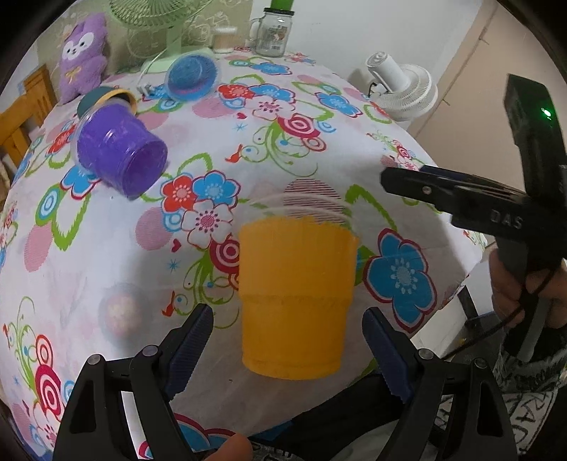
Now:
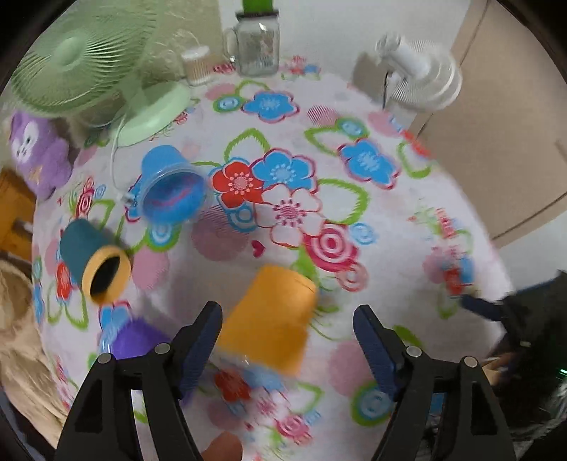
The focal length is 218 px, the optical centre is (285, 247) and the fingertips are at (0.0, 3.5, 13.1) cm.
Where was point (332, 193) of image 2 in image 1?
[305, 106]
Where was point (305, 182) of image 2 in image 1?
[286, 98]
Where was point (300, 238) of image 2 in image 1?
[275, 118]
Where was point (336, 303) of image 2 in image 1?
[298, 152]
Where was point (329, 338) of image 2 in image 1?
[289, 172]
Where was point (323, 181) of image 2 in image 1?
[299, 101]
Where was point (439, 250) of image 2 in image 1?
[395, 159]
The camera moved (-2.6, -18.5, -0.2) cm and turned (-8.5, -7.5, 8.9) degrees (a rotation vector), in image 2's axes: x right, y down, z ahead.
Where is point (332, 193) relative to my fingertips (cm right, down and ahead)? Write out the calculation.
Match in image 1: (305, 106)
Lens distortion: too large to triangulate
Depth: about 23.2 cm
Right of the camera: about 5.2 cm
Down from the camera: about -5.9 cm
Offset = (right, down, depth) - fingertips = (5.2, -5.9, 23.2) - (0.0, 3.5, 13.1) = (5.2, -9.4, 10.1) cm
Is that point where the fingertips would close? no
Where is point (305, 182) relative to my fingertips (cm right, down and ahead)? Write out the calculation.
Match in image 1: (286, 98)
Lens distortion: too large to triangulate
Depth: about 23.5 cm
Right of the camera: about 2.2 cm
Down from the camera: about -7.2 cm
Offset = (right, down, depth) - fingertips = (2.2, -7.2, 23.5) - (0.0, 3.5, 13.1) = (2.2, -10.7, 10.4) cm
Is that point where the fingertips would close? no
